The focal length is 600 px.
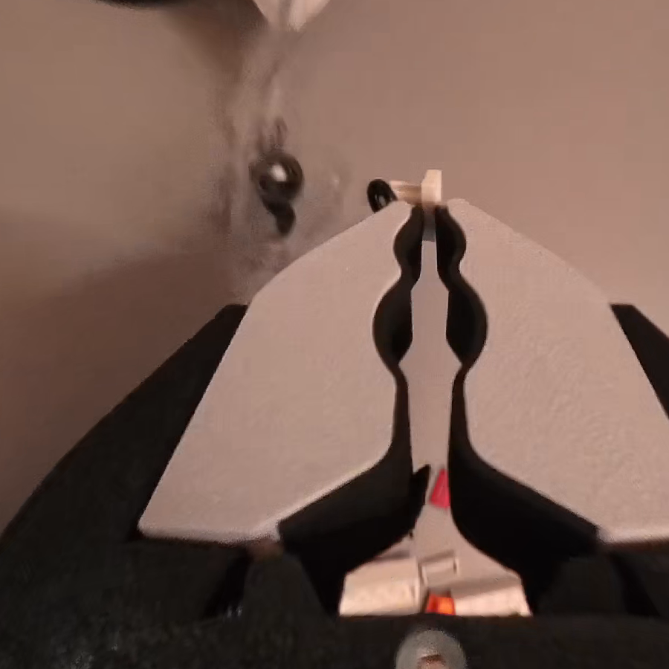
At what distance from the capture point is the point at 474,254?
0.339 ft

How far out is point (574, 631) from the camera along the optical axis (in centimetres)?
5.3

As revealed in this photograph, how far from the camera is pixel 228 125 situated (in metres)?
0.281

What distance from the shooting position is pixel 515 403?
7.7cm

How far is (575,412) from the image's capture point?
7.5 cm

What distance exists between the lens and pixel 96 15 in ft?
0.937

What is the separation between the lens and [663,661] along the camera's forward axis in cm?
5.1

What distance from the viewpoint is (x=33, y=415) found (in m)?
0.274
